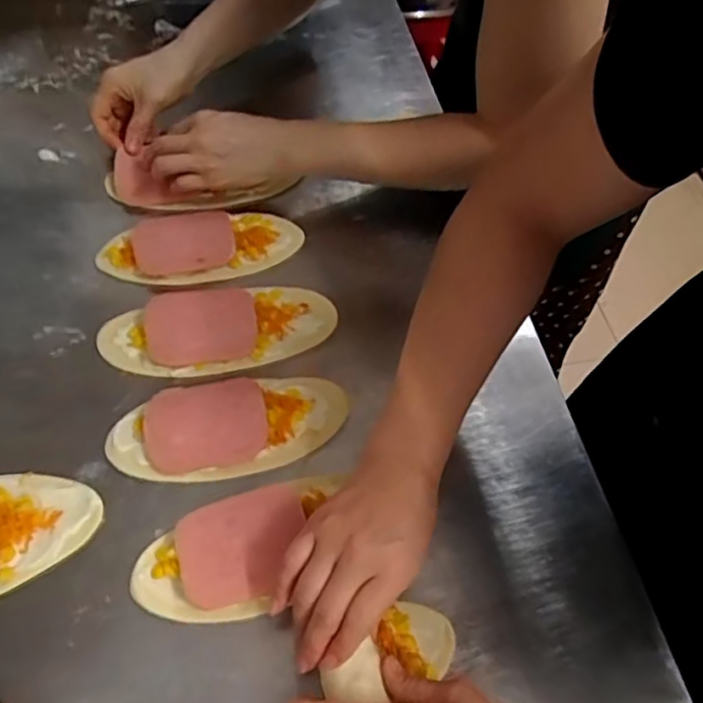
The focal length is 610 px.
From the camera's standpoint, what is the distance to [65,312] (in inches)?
22.76

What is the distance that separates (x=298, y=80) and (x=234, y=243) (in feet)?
1.280

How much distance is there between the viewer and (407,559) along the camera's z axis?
382 mm

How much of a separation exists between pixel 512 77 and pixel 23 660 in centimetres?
56.6

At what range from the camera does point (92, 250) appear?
2.086 ft

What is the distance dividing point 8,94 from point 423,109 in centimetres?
50.1

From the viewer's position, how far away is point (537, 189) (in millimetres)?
373

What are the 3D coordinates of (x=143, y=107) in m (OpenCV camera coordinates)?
(-0.219, -0.258, 0.649)

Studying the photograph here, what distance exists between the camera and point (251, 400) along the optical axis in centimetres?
50.3

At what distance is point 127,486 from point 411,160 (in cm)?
37.1

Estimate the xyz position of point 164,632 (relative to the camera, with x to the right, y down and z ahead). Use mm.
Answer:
(-133, 199, 435)

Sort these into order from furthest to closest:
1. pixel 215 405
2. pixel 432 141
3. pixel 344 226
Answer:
1. pixel 344 226
2. pixel 432 141
3. pixel 215 405

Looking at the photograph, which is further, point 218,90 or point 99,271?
point 218,90

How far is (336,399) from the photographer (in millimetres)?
535

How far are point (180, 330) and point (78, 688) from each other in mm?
278

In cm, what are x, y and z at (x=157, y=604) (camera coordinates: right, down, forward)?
(-13.8, 18.0, 43.7)

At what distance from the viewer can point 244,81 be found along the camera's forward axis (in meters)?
0.806

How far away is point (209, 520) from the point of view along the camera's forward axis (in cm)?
45.7

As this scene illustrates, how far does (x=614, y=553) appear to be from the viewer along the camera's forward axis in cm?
48.6

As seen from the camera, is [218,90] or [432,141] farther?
[218,90]

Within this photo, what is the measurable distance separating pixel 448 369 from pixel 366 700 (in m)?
0.214

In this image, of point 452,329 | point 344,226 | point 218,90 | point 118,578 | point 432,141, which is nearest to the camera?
point 452,329

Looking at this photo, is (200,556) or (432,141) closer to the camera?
(200,556)
